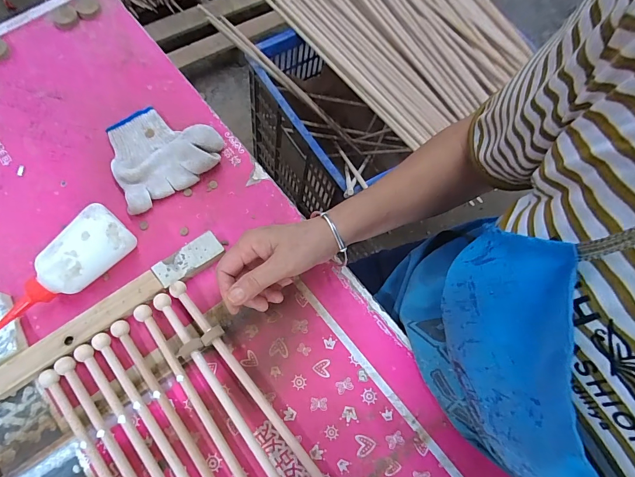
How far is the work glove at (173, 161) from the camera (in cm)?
43.3
